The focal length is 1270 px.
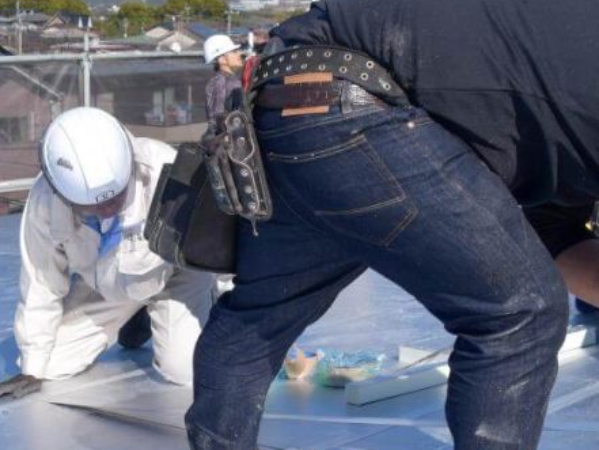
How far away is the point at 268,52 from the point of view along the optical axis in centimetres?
243

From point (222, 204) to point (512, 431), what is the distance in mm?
686

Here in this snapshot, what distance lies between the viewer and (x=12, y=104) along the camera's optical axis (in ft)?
32.8

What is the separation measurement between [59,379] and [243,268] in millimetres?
1724

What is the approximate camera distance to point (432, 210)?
2249 mm

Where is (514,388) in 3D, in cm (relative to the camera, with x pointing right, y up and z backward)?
(38, -29, -230)

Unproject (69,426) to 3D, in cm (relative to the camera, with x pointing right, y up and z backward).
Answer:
(-68, -59, -369)

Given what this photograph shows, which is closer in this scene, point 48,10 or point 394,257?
point 394,257

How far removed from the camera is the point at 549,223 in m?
2.80

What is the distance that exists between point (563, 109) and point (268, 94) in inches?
21.0

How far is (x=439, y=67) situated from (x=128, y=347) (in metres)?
2.57

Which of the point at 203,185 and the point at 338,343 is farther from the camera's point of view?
the point at 338,343

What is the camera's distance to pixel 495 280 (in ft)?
7.39

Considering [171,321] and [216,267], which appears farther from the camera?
[171,321]

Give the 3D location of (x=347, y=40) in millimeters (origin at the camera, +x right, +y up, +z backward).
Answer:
(85, 337, -2352)

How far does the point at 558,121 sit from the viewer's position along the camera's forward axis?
2245mm

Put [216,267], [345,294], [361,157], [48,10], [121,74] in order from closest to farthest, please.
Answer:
[361,157] → [216,267] → [345,294] → [121,74] → [48,10]

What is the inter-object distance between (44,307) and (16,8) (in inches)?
1790

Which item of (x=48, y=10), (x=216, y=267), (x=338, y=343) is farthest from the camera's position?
(x=48, y=10)

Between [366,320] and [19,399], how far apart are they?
1.56 meters

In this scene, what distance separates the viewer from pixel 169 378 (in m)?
4.12

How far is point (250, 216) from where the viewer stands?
95.2 inches

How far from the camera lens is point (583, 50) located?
2205mm
